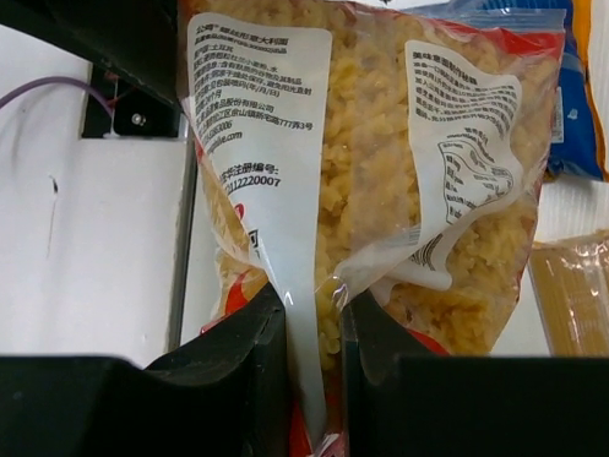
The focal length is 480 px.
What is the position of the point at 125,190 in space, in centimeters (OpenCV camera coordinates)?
(-17.7, -3.8, 48.8)

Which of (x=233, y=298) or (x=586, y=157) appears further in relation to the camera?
(x=586, y=157)

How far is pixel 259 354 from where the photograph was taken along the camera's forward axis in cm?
7.9

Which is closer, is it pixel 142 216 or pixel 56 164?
pixel 142 216

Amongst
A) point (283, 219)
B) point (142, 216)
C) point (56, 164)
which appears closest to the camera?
point (283, 219)

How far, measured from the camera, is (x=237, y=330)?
93mm

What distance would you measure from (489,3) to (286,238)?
300 millimetres

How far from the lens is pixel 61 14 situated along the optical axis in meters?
0.164

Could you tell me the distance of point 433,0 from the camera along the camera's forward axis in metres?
0.399

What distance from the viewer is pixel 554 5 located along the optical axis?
1.069 feet

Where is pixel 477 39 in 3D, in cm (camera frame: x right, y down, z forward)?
(6.4, -7.0, 17.0)

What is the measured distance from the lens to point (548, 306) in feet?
1.163

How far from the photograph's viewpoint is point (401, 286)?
136 millimetres

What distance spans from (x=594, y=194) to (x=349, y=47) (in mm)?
293

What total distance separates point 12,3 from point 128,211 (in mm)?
344

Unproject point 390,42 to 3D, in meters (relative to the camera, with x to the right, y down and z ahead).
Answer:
(0.029, -0.063, 0.158)

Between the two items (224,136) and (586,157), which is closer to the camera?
(224,136)

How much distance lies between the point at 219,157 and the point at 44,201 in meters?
0.461

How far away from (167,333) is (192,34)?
362 millimetres

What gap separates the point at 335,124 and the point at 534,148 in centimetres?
7.6

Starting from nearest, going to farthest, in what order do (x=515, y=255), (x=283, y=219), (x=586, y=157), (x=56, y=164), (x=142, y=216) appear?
(x=283, y=219), (x=515, y=255), (x=586, y=157), (x=142, y=216), (x=56, y=164)

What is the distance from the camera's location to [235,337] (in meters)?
0.089

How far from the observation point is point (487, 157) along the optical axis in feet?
0.487
